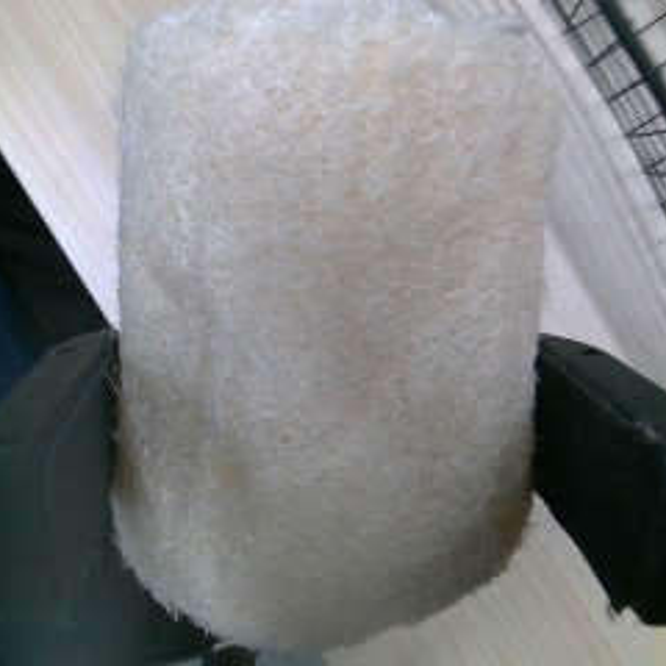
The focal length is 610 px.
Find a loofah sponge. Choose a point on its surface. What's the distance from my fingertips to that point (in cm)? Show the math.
Where the fingertips would meet: pixel (313, 367), depth ≈ 11.2 cm
Loofah sponge: pixel (331, 317), depth ≈ 6.8 cm
Ahead = object depth - fingertip depth = 6.8 - 11.2 = -4.4 cm
Right of the fingertips ≈ -0.1 cm
Down from the fingertips ≈ -0.8 cm
Distance = √(ahead² + right² + down²) = √((-4.4)² + (-0.1)² + (-0.8)²) = 4.5 cm
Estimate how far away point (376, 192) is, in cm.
6.4
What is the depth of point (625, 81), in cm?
20.0
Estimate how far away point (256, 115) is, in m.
0.063
